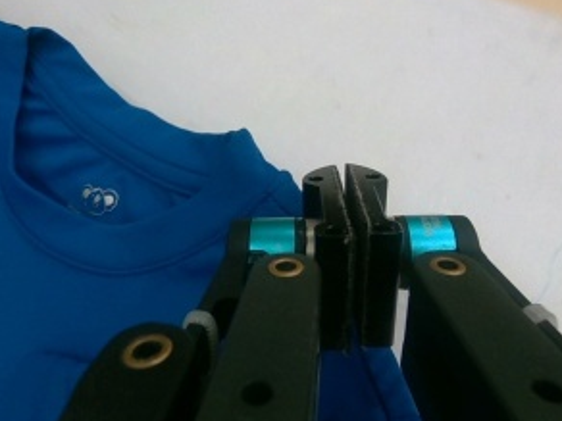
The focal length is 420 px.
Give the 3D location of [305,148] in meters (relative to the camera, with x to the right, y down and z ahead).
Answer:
(0.011, -0.029, 0.194)

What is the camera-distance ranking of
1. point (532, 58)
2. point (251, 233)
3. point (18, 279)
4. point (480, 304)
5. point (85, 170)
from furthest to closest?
point (532, 58), point (85, 170), point (18, 279), point (251, 233), point (480, 304)

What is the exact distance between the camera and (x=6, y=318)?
0.152 m

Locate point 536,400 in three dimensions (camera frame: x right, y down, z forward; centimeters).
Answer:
(2.8, 2.1, 4.5)

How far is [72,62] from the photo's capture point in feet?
0.663

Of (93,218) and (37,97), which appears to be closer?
(93,218)

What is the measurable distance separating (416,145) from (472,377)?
0.494ft

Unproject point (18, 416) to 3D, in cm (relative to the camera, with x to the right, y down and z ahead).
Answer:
(-7.6, 6.0, 12.6)

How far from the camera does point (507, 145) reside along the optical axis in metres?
0.185

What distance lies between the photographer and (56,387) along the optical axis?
5.10 inches

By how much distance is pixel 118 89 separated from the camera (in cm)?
22.9

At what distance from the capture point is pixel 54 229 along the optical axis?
171 millimetres

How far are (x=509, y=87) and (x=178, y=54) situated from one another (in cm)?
18.0

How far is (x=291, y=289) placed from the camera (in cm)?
6.7

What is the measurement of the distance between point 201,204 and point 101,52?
0.145 metres

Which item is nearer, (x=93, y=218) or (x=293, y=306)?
(x=293, y=306)

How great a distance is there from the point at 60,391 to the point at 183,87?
0.155 m

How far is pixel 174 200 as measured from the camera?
176 mm

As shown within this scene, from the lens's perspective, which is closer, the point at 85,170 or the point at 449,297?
the point at 449,297

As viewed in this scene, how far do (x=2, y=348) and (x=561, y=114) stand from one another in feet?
0.817

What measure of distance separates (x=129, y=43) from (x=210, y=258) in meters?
0.167

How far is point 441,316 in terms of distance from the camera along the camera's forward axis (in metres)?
0.061

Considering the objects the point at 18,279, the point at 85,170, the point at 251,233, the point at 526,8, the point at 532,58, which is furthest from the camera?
the point at 526,8
